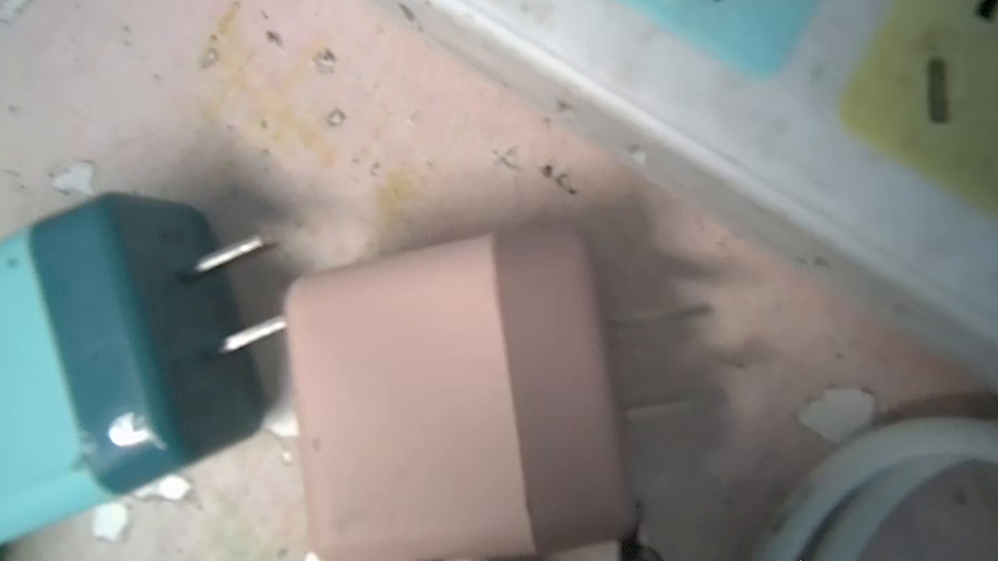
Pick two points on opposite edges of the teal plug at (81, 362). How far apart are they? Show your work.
Real size ≈ 3.9 cm
Edge pixels: (27, 228), (134, 490)
Size in the image = √((134 − 27)² + (490 − 228)²) = 283 px
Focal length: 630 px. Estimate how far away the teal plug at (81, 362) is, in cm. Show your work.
Distance = focal length × real size / size in the image = 630 × 3.9 / 283 = 8.7 cm
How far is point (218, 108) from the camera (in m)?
0.121
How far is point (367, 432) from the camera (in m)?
0.087
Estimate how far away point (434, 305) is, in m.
0.087
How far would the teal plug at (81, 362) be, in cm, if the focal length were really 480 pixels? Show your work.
Distance = focal length × real size / size in the image = 480 × 3.9 / 283 = 6.6 cm
